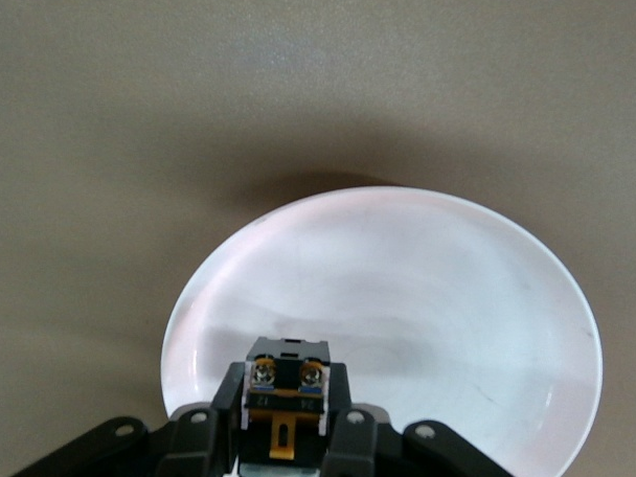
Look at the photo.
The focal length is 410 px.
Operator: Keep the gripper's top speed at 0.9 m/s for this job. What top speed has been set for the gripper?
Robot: The gripper's top speed is set to 0.9 m/s.
Operator: How much more distant from the viewpoint is pixel [92, 212] than pixel [548, 38]?
Robot: ~2.9 cm
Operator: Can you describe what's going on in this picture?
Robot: A pale, shiny plate or shallow dish sits on a plain brownish-beige surface, with a soft shadow beyond its far rim. Black gripper parts reach in from the bottom edge, with a small black and orange component in the middle. The dish looks empty apart from some faint marks and reflections.
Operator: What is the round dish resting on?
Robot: The dish is resting on a plain brownish-beige surface.
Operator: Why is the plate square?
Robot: It isn't square; it's round.
Operator: What's the 3D distance pixel [149, 474] to the small black orange-trimmed switch at [285, 402]?
Robot: ~4.0 cm
Operator: What is the depth value of the small black orange-trimmed switch at [285, 402]?
Robot: ~12.2 cm
